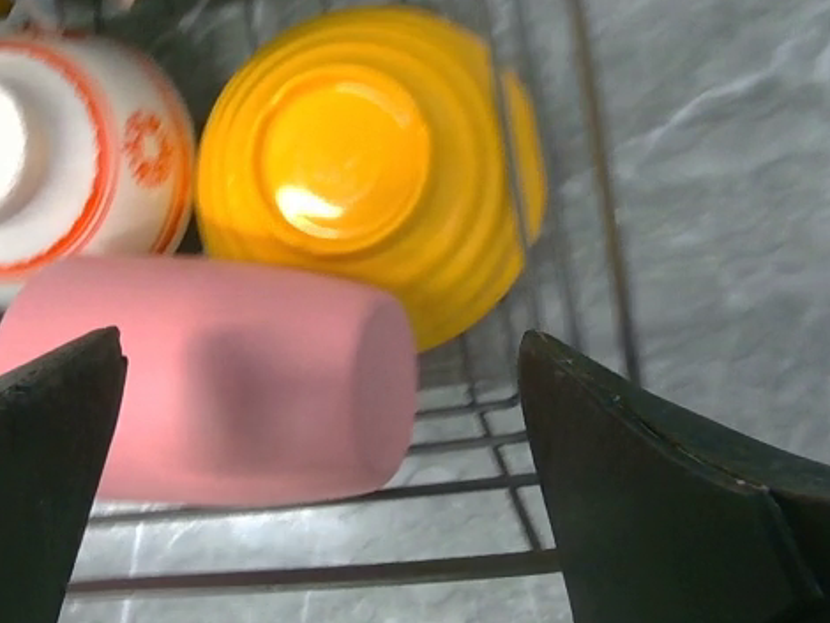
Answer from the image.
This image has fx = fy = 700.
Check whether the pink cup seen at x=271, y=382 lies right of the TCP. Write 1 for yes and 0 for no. 0
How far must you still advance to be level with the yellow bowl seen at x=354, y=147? Roughly 7.6 cm.
